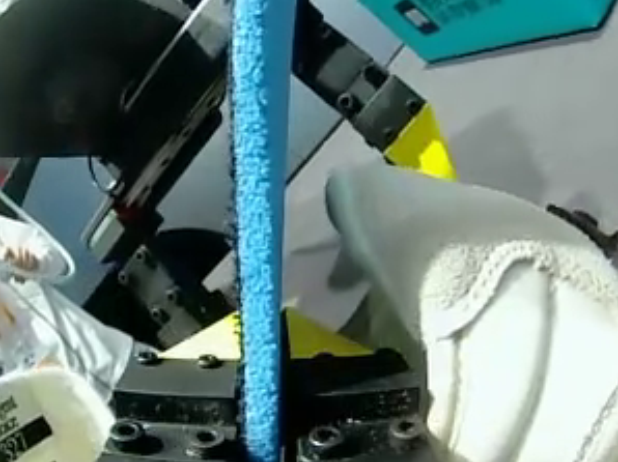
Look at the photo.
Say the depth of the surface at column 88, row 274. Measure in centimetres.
Close to 256.9 cm.
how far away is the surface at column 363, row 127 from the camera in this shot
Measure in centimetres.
12.6 cm.
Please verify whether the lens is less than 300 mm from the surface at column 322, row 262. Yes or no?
No.
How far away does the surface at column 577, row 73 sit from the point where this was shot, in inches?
Its depth is about 9.9 in.
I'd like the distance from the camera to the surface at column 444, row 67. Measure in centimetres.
About 51.5 cm from the camera.
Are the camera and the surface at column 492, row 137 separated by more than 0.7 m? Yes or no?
No.
